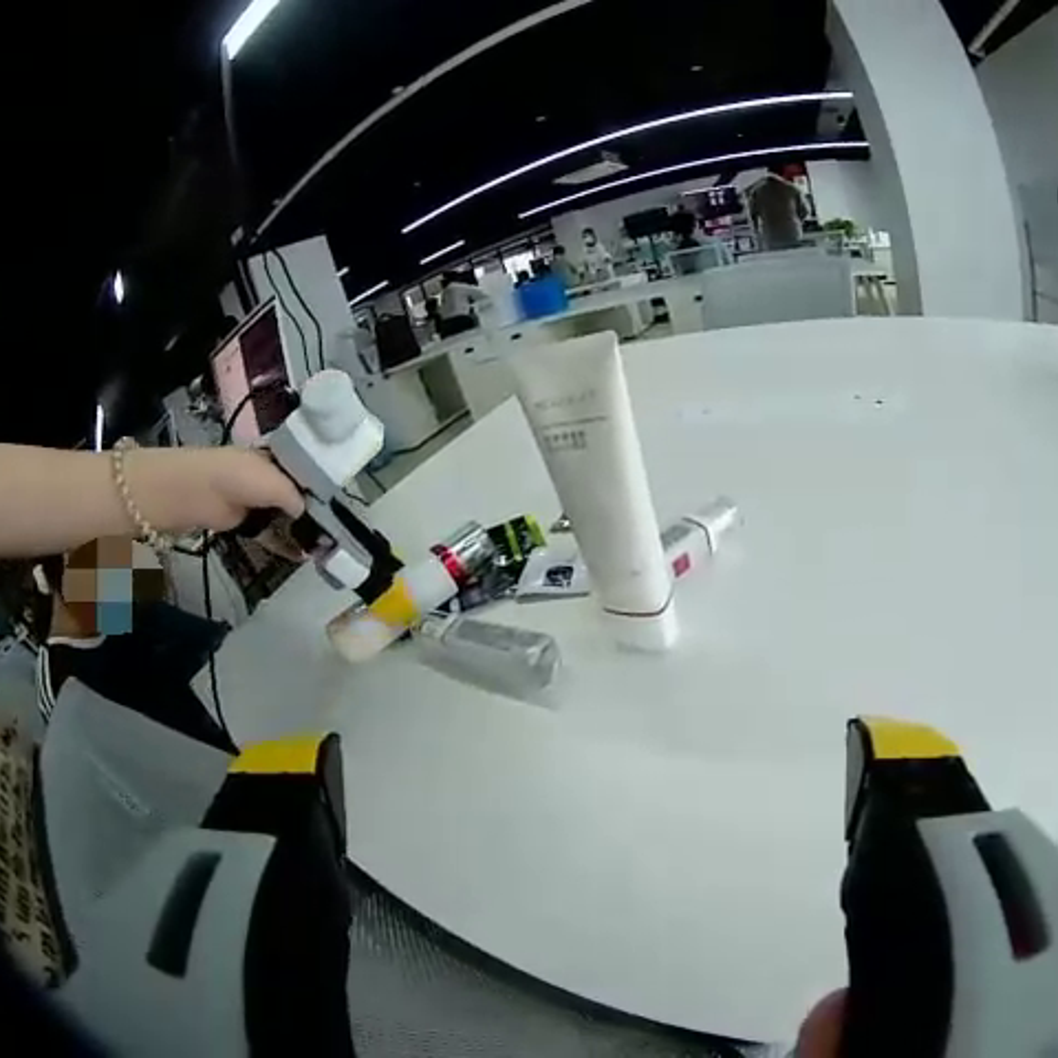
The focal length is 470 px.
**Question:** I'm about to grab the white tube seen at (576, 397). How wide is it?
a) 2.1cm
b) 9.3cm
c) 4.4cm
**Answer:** c

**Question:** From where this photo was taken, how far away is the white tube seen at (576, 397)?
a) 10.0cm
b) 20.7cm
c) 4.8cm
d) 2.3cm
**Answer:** b

